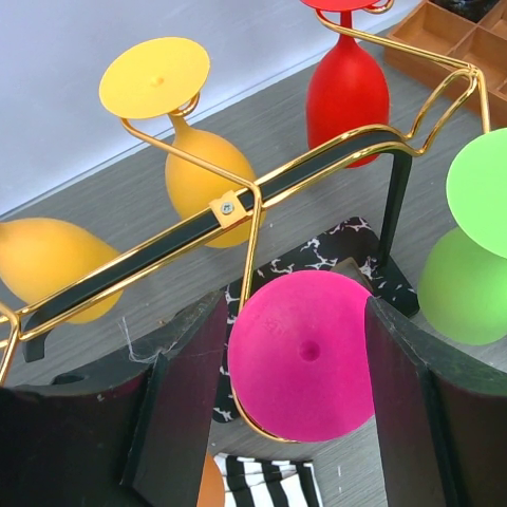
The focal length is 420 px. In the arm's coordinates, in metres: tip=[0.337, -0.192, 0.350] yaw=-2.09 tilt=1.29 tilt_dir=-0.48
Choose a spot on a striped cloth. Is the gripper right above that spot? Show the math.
Striped cloth: at (256, 483)
Spot straight below the gripper: (304, 327)
Error right in the image ~ -0.078 m
Error up in the image ~ -0.091 m
Image right, in the arm's axes = (cos(yaw), sin(yaw)) = (cos(-2.09), sin(-2.09)) = (-0.496, -0.868)
Image up, in the arm's axes = (-sin(yaw), cos(yaw)) = (0.868, -0.496)
Move = error right * image right + error up * image up = -0.078 * (-0.496, -0.868) + (-0.091) * (0.868, -0.496) = (-0.040, 0.113) m
Target = tip + move = (0.337, -0.192) + (-0.040, 0.113) = (0.297, -0.079) m
Distance to move = sqrt((-0.040)**2 + 0.113**2) = 0.120 m
Lined up (within 0.02 m)? 0.120 >= 0.02, so no
